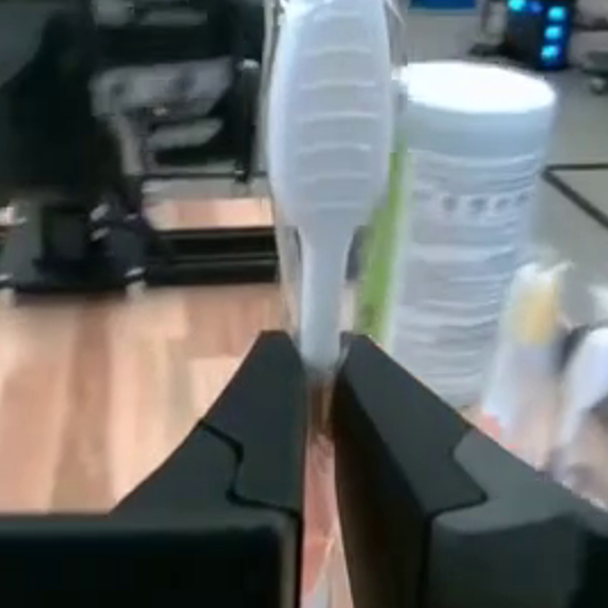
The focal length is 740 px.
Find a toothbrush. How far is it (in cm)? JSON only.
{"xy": [331, 78], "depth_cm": 8.7}
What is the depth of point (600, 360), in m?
0.25
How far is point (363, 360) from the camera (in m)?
0.09
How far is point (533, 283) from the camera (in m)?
0.27
